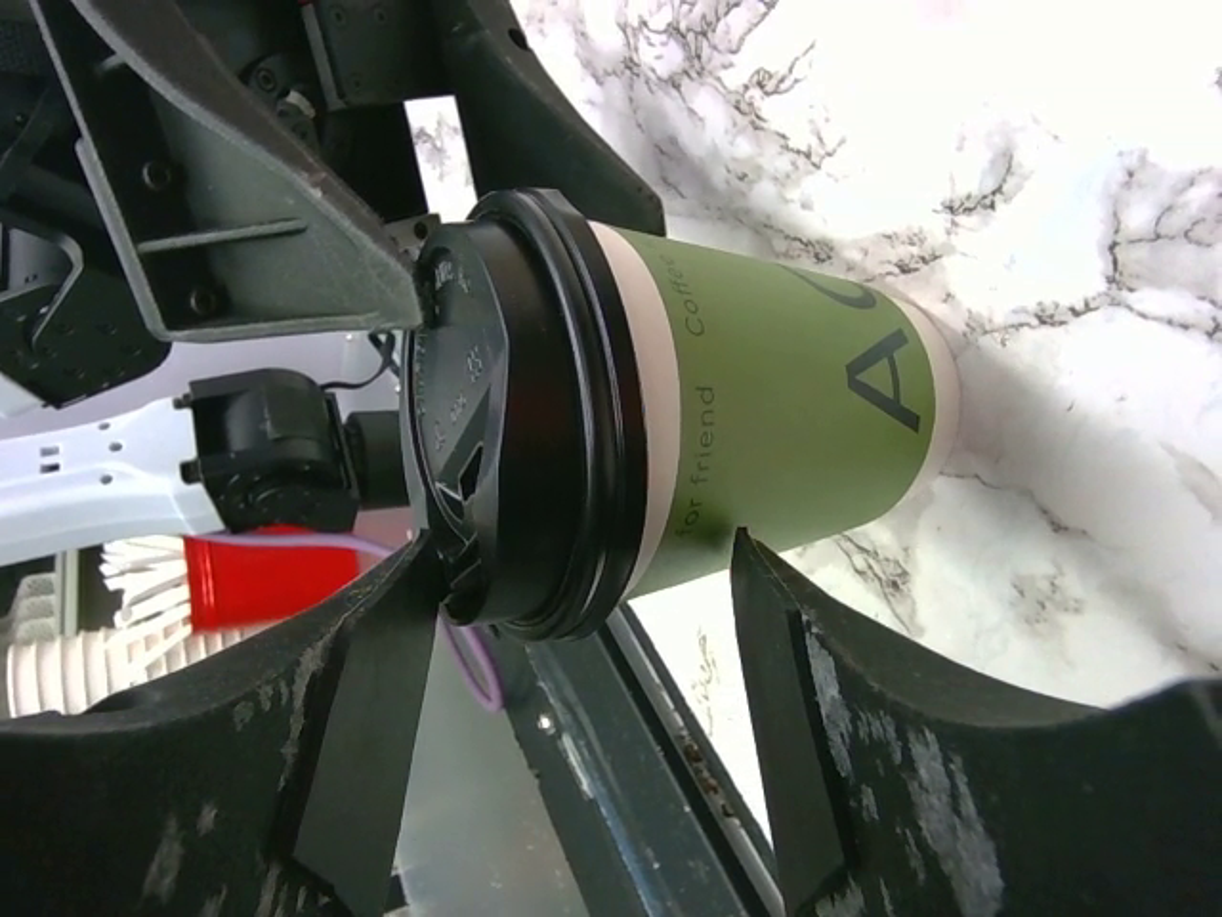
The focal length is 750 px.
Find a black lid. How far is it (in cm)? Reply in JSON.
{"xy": [524, 421], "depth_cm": 11.7}
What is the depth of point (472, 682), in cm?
48.6
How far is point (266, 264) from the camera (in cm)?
17.6
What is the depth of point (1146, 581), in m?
0.153
